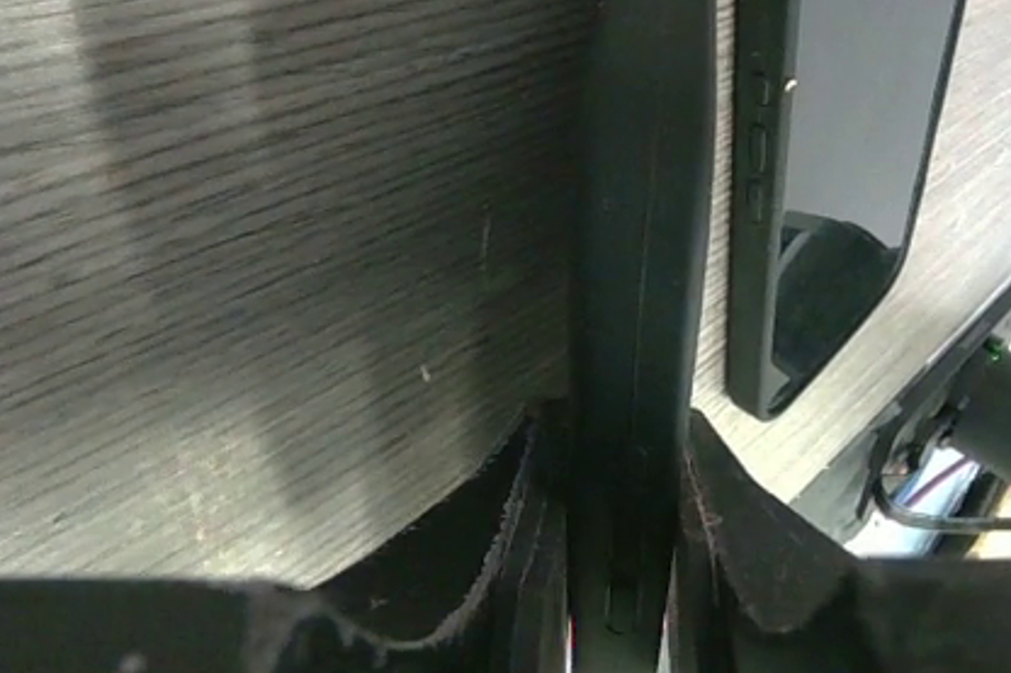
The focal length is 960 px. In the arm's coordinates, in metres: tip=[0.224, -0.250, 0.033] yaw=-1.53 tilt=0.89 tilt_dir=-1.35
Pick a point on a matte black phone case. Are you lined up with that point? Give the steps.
Matte black phone case: at (647, 127)
Spot straight below the gripper: (506, 352)
Gap right in the image ≈ -0.013 m, after correcting for the viewing angle (in raw pixels, the point is right of the landing spot)
Gap up in the image ≈ 0.065 m
Image right, in the arm's axes = (cos(yaw), sin(yaw)) = (cos(-1.53), sin(-1.53)) = (0.041, -0.999)
Image up, in the arm's axes = (-sin(yaw), cos(yaw)) = (0.999, 0.041)
Move = gap right × image right + gap up × image up = -0.013 × (0.041, -0.999) + 0.065 × (0.999, 0.041) = (0.064, 0.016) m
Goal = tip + move = (0.224, -0.250) + (0.064, 0.016) = (0.288, -0.234) m
Length of the move = √(0.064² + 0.016²) = 0.066 m
Lined up (within 0.02 m)? 0.066 ≥ 0.02, so no
